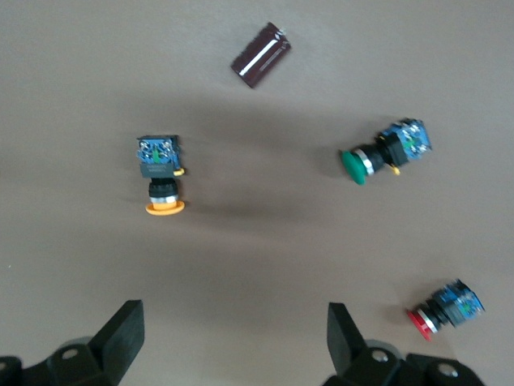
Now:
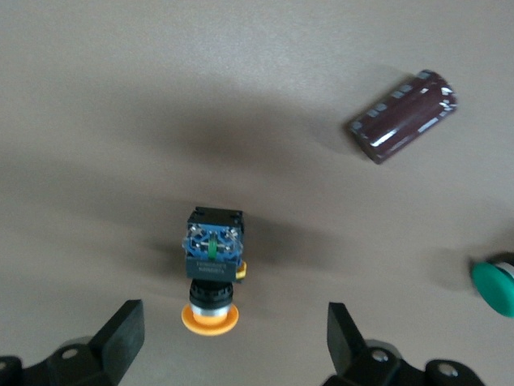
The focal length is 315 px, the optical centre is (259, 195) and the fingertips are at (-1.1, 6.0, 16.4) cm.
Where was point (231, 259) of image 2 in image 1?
[168, 161]
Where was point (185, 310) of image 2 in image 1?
[148, 204]
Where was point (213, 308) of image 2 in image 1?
[163, 196]
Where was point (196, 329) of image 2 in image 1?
[156, 213]
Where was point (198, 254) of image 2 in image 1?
[147, 160]
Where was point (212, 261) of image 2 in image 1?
[156, 164]
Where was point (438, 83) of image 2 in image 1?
[271, 29]
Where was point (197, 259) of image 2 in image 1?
[147, 163]
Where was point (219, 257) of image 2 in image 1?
[161, 161]
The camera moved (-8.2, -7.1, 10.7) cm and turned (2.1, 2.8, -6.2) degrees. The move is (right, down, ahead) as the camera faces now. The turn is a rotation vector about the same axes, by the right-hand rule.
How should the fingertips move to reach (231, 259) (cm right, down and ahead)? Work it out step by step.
Same point in image 1: (168, 161)
Lens distortion: small
Corrected for the turn = (168, 161) rotated by (-2.1, -2.8, 6.2) degrees = (155, 162)
Shift in y = 162 - 259 = -97 px
Pixels from centre = 162 - 195 = -33 px
Depth = (focal length * move down - pixels from centre * move ahead) / shift = (315 * (-7.1) - (-33) * 10.7) / (-97) = (-2236.5 - (-353.1)) / (-97) = -1883.4 / (-97) = 19.4 cm
Right of the camera = (x - centre x) * depth / focal length = (231 - 259) * 19.4 / 315 = -1.7 cm
Down from the camera = (y - centre y) * depth / focal length = (259 - 195) * 19.4 / 315 = 3.9 cm
From the fingertips = (right, down, depth) - fingertips = (-1.7, 3.9, 19.4) - (-1.1, 6.0, 16.4) = (-0.6, -2.1, 3.0) cm
Is that point where the fingertips would close? no
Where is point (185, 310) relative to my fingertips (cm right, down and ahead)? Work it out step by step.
Same point in image 1: (148, 204)
Lens distortion: small
Corrected for the turn = (148, 204) rotated by (-2.1, -2.8, 6.2) degrees = (129, 203)
Shift in y = 203 - 310 = -107 px
Pixels from centre = 203 - 195 = 8 px
Depth = (focal length * move down - pixels from centre * move ahead) / shift = (315 * (-7.1) - 8 * 10.7) / (-107) = (-2236.5 - 85.6) / (-107) = -2322.1 / (-107) = 21.7 cm
Right of the camera = (x - centre x) * depth / focal length = (185 - 259) * 21.7 / 315 = -5.1 cm
Down from the camera = (y - centre y) * depth / focal length = (310 - 195) * 21.7 / 315 = 7.9 cm
From the fingertips = (right, down, depth) - fingertips = (-5.1, 7.9, 21.7) - (-1.1, 6.0, 16.4) = (-4.0, 1.9, 5.3) cm
Is that point where the fingertips would close? no
